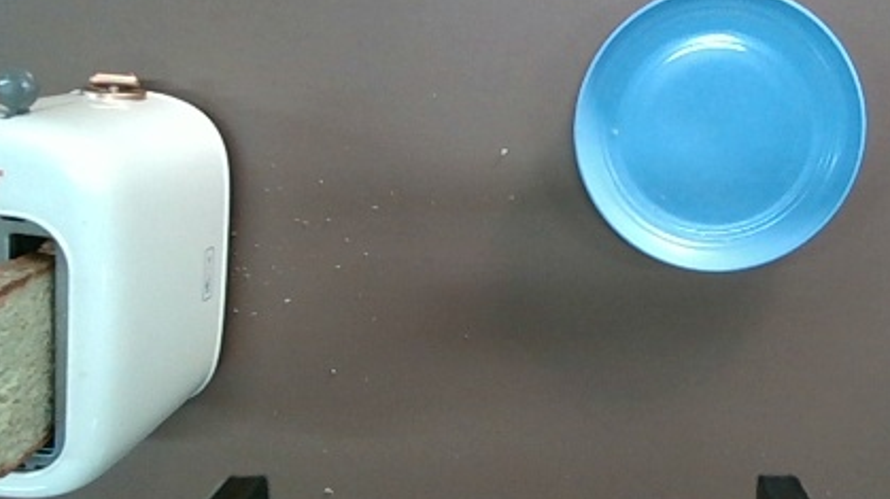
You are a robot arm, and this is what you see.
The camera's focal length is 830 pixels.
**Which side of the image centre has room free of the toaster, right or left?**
right

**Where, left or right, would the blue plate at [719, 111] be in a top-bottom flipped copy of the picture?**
right

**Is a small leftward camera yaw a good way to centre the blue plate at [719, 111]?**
no

